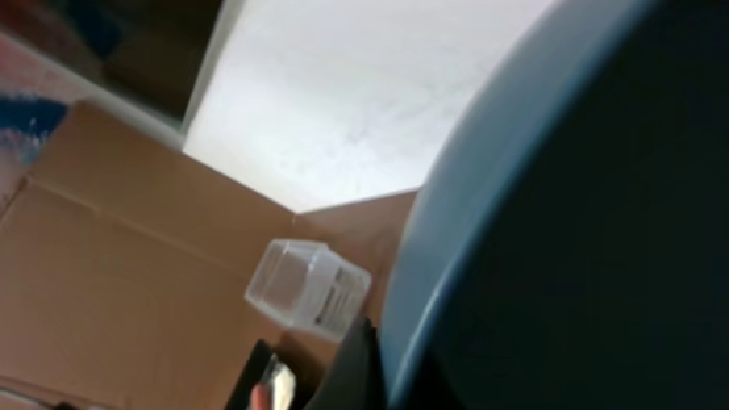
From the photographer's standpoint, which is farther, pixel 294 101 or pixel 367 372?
pixel 294 101

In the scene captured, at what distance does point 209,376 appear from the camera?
111.9cm

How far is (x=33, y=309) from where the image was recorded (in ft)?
3.22

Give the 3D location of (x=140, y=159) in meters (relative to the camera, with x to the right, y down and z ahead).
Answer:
(-0.571, -0.116, 1.088)

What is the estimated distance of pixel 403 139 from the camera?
0.54 m

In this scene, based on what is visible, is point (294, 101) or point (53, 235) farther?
point (53, 235)

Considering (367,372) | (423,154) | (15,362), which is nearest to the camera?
(367,372)

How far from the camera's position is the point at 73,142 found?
1.03 meters

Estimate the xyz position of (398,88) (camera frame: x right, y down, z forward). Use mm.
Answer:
(35, -121, 441)

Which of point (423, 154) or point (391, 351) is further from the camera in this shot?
point (423, 154)

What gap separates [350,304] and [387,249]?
0.337ft

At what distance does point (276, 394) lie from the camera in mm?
761

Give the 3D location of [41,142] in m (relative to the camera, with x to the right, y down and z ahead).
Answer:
(-0.763, -0.148, 1.009)

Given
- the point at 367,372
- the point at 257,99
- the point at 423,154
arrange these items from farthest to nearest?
the point at 257,99 → the point at 423,154 → the point at 367,372

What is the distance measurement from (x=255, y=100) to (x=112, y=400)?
2.841ft

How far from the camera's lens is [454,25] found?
0.33m

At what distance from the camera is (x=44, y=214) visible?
99.9 cm

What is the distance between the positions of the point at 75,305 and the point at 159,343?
212 mm

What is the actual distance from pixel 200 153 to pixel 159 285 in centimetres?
35.4

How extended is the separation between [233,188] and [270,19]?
809mm

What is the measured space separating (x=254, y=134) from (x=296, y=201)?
0.35 meters

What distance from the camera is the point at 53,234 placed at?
3.292 feet

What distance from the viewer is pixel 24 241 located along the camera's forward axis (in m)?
0.98
